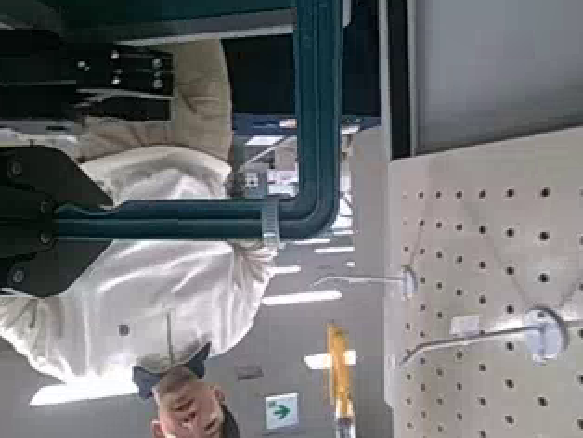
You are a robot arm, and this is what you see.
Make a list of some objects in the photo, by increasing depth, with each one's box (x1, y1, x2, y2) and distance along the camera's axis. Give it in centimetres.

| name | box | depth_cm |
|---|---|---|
| white metal hook | [399, 306, 568, 367] | 26.5 |
| white metal hook | [312, 265, 418, 299] | 43.6 |
| green exit sign | [266, 393, 299, 431] | 304.4 |

